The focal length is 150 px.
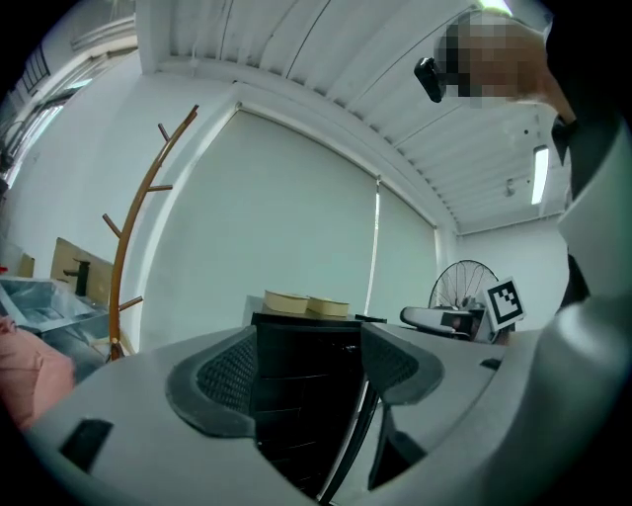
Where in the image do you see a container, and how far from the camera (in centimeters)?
(287, 301), 37.3 centimeters

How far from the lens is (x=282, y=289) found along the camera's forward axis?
99.5 centimetres

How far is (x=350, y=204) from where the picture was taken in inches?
54.68

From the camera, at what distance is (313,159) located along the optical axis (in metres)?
1.263

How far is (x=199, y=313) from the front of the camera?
72.7 cm

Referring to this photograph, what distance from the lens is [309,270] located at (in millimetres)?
1103

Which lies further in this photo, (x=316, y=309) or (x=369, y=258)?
(x=369, y=258)

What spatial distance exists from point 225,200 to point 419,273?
237.9cm

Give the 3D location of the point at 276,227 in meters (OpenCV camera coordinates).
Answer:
(-0.263, -0.179, 1.024)

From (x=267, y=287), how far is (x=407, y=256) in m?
1.723

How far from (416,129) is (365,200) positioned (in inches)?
40.58

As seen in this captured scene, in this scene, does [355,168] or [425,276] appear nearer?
[355,168]

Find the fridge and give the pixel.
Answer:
[297,396]

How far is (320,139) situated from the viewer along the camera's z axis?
1.302 meters

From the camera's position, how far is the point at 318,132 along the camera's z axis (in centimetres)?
124.8

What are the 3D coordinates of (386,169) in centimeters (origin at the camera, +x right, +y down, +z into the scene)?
(88.9, -101.9, 156.7)

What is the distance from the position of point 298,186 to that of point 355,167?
2.718 feet

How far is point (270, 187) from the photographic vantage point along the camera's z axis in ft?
3.403

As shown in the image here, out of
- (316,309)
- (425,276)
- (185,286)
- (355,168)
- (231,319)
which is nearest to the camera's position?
(316,309)
